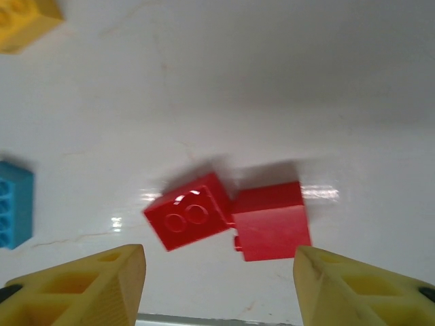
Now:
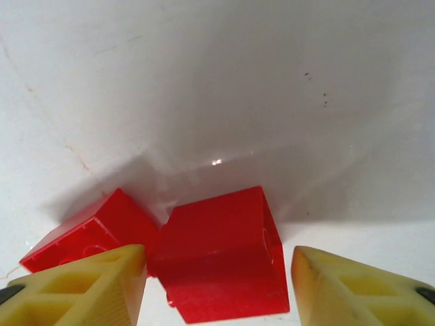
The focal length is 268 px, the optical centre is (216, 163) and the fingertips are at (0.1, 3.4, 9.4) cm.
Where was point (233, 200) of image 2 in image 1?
[281, 187]
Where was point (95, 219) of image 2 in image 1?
[204, 186]
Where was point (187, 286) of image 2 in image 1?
[249, 234]
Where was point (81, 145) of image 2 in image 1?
[191, 143]
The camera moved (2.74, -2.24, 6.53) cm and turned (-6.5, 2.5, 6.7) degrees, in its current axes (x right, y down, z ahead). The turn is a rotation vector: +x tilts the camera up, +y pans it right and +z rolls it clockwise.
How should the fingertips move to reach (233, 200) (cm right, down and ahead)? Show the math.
Match in image 1: (281, 187)
Lens distortion: small
Corrected for the turn = (281, 187) rotated by (6.5, -2.5, -6.7) degrees = (269, 150)
Disparity in y = 150 − 200 = -50 px
Pixels from centre = 150 − 163 = -13 px
Depth = (focal length × move down − pixels from centre × move ahead) ÷ disparity = (268 × (-2.24) − (-13) × 6.53) ÷ (-50) = (-600.32 − (-84.89)) ÷ (-50) = -515.43 ÷ (-50) = 10.3 cm
Right of the camera = (x − centre x) × depth ÷ focal length = (233 − 216) × 10.3 ÷ 268 = 0.7 cm
Down from the camera = (y − centre y) × depth ÷ focal length = (200 − 163) × 10.3 ÷ 268 = 1.4 cm
Offset = (right, down, depth) − fingertips = (0.7, 1.4, 10.3) − (0.1, 3.4, 9.4) = (0.6, -2.0, 0.9) cm
Between the fingers? no
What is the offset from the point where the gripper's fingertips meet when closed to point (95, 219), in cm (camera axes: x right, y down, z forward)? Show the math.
Match in image 1: (204, 186)
Lens distortion: small
Corrected for the turn = (204, 186) rotated by (6.5, -2.5, -6.7) degrees = (193, 158)
Disparity in x = 193 − 95 = 98 px
Pixels from centre = 193 − 216 = -23 px
Depth = (focal length × move right − pixels from centre × move ahead) ÷ disparity = (268 × 2.74 − (-23) × 6.53) ÷ 98 = (734.32 − (-150.19)) ÷ 98 = 884.51 ÷ 98 = 9.0 cm
Right of the camera = (x − centre x) × depth ÷ focal length = (95 − 216) × 9.0 ÷ 268 = -4.1 cm
Down from the camera = (y − centre y) × depth ÷ focal length = (219 − 163) × 9.0 ÷ 268 = 1.9 cm
Offset = (right, down, depth) − fingertips = (-4.1, 1.9, 9.0) − (0.1, 3.4, 9.4) = (-4.2, -1.5, -0.4) cm
Between the fingers? maybe
